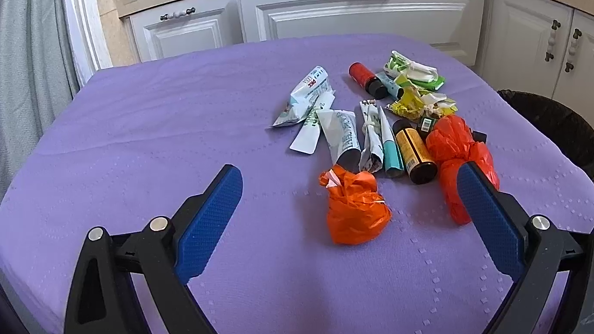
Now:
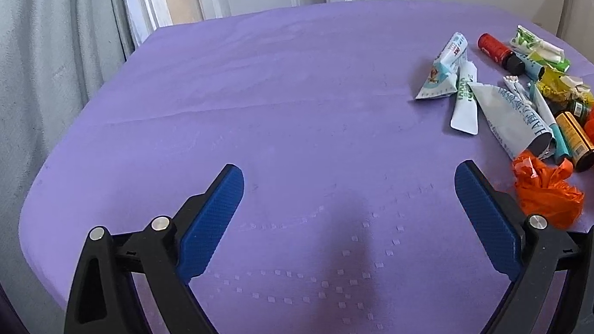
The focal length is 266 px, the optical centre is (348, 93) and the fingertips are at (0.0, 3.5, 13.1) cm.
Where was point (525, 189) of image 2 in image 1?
[329, 198]
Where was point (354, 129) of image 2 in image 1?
[220, 152]
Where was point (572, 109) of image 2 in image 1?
[420, 125]
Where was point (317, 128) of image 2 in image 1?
[196, 153]
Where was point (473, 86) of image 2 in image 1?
[320, 112]
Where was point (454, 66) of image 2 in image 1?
[311, 97]
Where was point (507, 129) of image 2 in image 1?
[333, 147]
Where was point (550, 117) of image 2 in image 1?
[388, 135]
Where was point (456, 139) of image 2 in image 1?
[294, 158]
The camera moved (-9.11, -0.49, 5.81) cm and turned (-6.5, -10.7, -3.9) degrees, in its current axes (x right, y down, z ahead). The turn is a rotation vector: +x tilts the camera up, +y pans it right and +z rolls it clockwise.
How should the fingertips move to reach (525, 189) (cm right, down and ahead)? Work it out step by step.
Match in image 1: (329, 198)
Lens distortion: too large to triangulate
Depth by eye: about 12.8 cm
Right of the camera: about 10.8 cm
Down from the camera: about 5.9 cm
From the fingertips = (right, down, depth) - fingertips = (10.8, 5.9, 12.8) - (0.0, 3.5, 13.1) = (10.8, 2.4, -0.3) cm
Is that point where the fingertips would close? no
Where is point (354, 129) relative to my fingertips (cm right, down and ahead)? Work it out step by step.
Match in image 1: (220, 152)
Lens distortion: too large to triangulate
Depth by eye: about 21.3 cm
Right of the camera = (x - centre x) * depth / focal length = (354 - 348) * 21.3 / 266 = 0.5 cm
Down from the camera = (y - centre y) * depth / focal length = (129 - 93) * 21.3 / 266 = 2.9 cm
From the fingertips = (right, down, depth) - fingertips = (0.5, 2.9, 21.3) - (0.0, 3.5, 13.1) = (0.5, -0.6, 8.2) cm
Is that point where the fingertips would close? no
